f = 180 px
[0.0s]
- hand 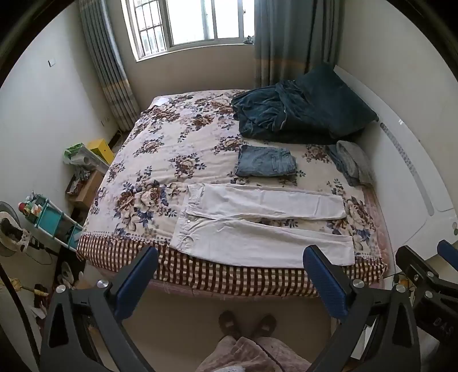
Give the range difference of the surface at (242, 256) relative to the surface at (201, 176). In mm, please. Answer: -272mm
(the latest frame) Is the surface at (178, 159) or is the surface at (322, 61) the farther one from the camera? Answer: The surface at (322, 61)
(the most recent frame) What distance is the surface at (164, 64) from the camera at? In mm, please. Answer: 1532mm
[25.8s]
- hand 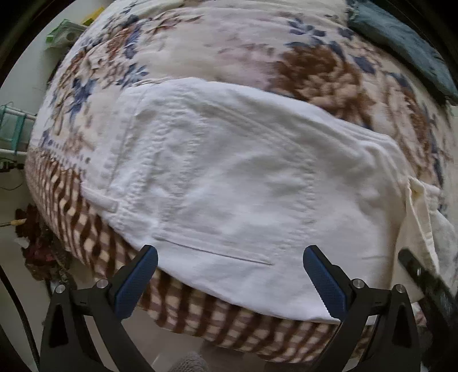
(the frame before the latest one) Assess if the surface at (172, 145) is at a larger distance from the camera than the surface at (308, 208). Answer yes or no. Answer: Yes
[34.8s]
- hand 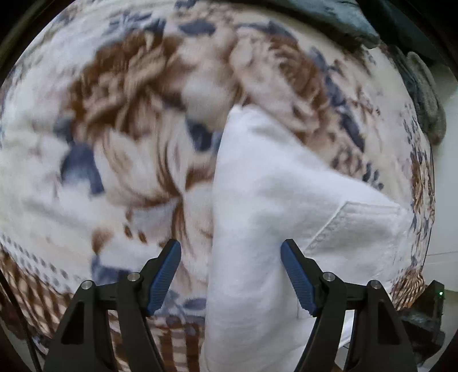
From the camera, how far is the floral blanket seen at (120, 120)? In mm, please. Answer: 121mm
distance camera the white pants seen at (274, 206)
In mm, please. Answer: 119mm
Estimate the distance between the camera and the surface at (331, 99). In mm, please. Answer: 168mm
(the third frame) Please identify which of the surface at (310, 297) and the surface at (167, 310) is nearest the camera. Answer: The surface at (310, 297)
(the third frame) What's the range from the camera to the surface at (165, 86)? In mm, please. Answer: 129mm
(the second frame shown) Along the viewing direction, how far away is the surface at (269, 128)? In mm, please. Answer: 169mm
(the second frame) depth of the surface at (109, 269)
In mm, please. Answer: 190mm
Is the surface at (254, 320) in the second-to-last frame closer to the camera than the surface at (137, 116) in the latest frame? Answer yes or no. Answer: No
